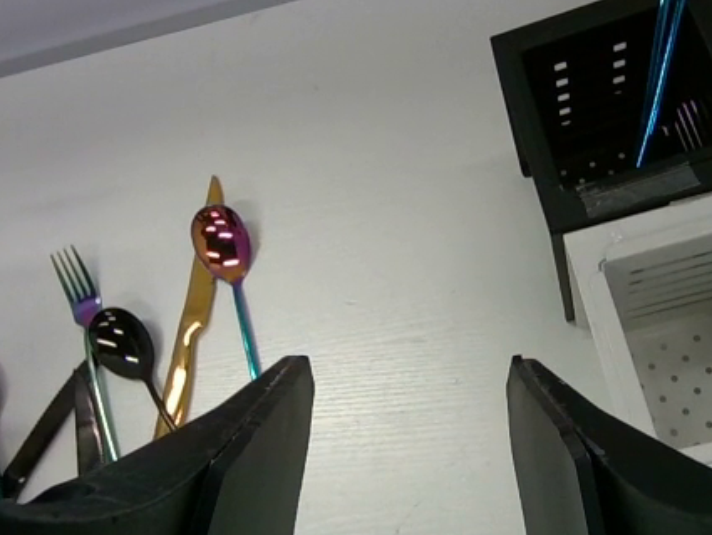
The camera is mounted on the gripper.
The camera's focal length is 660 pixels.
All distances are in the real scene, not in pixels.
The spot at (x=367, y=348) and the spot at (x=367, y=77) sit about 205 mm from each other.
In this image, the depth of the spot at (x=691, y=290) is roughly 290 mm.
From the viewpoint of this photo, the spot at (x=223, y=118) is 522 mm away.
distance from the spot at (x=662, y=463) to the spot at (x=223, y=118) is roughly 484 mm
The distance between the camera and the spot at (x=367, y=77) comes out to 490 mm.
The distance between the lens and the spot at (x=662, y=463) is 81 mm.
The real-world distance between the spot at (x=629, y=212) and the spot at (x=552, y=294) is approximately 135 mm.
